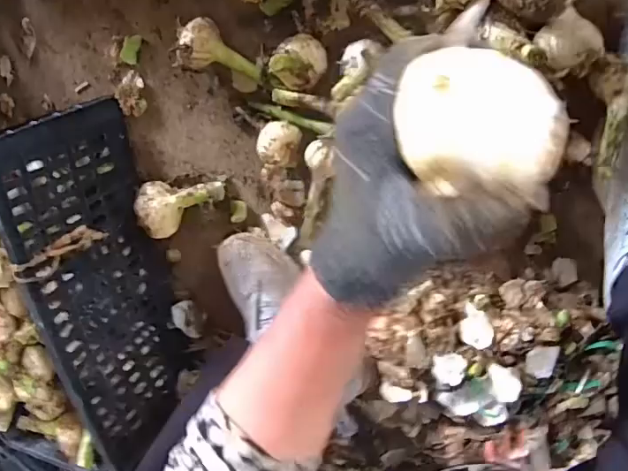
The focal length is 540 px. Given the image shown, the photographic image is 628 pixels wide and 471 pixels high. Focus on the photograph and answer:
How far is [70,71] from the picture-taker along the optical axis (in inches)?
26.72

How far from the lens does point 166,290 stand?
0.731 meters

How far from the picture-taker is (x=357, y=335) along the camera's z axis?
0.871 ft

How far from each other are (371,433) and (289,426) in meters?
0.508

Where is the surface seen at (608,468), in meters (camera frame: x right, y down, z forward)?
(0.149, 0.126, 0.235)

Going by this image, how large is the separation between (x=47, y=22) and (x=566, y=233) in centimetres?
73.2

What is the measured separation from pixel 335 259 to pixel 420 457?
559mm

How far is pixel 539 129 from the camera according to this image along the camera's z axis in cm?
18.3

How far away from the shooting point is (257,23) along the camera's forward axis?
558mm

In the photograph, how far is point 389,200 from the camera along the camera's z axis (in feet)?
0.662

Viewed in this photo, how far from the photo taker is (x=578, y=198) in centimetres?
49.5

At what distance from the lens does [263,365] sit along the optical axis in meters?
0.277

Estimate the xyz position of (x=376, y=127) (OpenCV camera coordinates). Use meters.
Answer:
(0.024, -0.042, 0.210)

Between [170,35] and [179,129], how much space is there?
0.379 ft

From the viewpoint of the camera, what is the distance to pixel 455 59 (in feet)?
0.655

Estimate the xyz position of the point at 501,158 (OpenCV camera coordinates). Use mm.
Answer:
(66, -27, 183)
